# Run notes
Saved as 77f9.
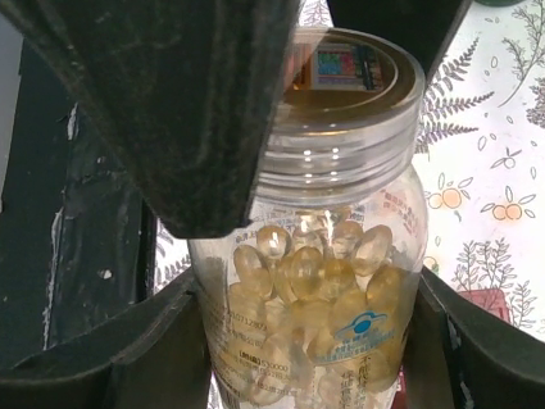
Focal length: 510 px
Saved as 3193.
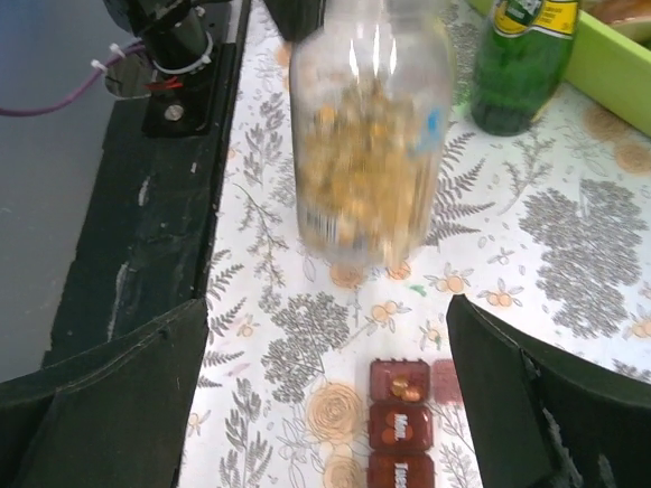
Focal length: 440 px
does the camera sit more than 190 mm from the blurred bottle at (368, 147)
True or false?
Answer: false
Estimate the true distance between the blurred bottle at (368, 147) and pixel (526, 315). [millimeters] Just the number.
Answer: 239
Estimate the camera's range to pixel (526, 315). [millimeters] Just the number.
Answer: 310
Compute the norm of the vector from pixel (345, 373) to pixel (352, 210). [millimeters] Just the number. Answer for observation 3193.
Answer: 202
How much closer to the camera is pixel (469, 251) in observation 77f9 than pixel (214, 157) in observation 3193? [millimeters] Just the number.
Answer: 136
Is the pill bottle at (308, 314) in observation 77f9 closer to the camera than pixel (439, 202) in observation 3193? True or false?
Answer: true
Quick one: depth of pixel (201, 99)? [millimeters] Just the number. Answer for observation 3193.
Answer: 449
